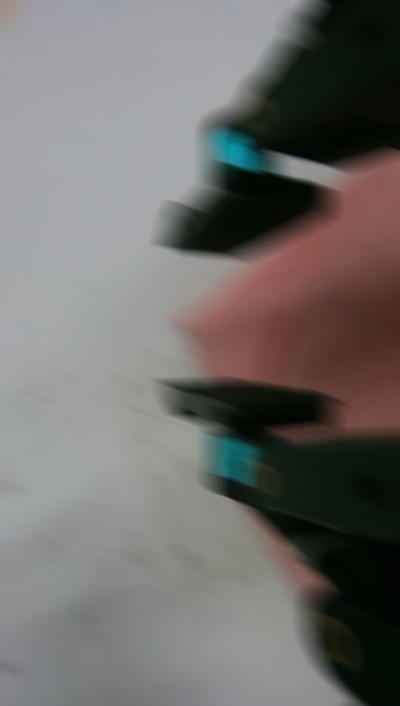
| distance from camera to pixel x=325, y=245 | 6.2 in |
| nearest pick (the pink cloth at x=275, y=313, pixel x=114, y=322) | the pink cloth at x=275, y=313 |
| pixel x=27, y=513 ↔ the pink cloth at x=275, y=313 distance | 8.7 in |
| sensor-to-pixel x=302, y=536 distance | 2.7 in |
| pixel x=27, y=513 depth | 10.0 in |
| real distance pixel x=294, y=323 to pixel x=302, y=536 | 4.3 in |
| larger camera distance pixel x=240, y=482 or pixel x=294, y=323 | pixel x=294, y=323 |
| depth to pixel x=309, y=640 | 6.8 in |
